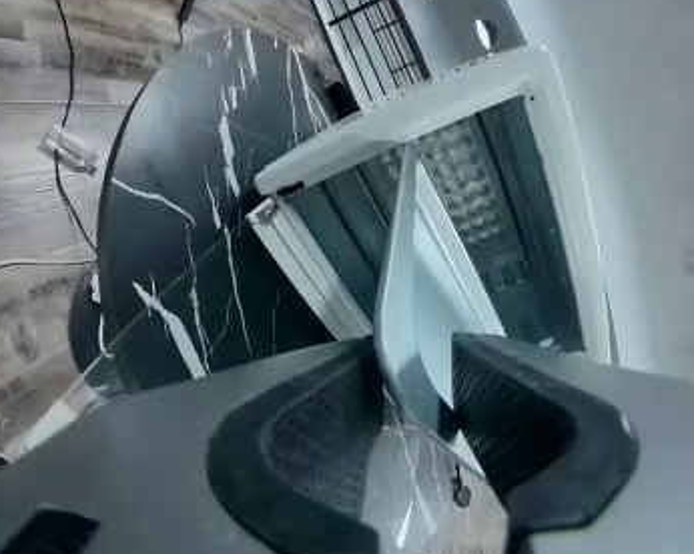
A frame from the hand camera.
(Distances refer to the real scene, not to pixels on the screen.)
[request] From the spot at pixel x=195, y=223, how far is the spot at pixel x=205, y=47? Tell me briefly.
[reply] I get 19.0 cm.
[request] Checking: how far is the spot at pixel x=205, y=47 from my camera right now? Tell me briefly.
[reply] That's 24.2 cm.
[request] Could you work out the distance between the spot at pixel x=181, y=33 and the spot at pixel x=275, y=372? Tell me briefly.
[reply] About 164.8 cm.
